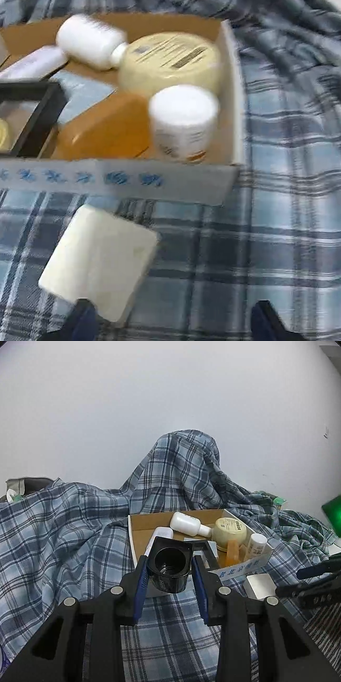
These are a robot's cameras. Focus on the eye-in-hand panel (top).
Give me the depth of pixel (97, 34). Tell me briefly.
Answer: 23.3 centimeters.
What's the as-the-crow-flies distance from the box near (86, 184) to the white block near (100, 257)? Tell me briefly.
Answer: Around 4.9 centimeters, point to point.
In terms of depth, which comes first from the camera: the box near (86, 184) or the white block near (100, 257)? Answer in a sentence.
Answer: The white block is nearer the lens.
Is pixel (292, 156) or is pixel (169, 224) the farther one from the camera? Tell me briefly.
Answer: Farther: pixel (292, 156)
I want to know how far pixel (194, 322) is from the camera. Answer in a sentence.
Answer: The depth is 13.3 centimeters.
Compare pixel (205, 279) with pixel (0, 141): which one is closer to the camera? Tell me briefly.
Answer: Closer: pixel (205, 279)
